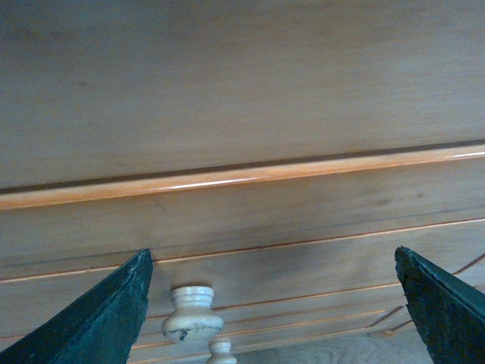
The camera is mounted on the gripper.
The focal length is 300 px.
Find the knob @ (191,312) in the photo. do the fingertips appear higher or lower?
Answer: higher
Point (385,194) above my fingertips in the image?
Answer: yes
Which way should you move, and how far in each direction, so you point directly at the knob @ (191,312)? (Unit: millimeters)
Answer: 27 left, then 29 down
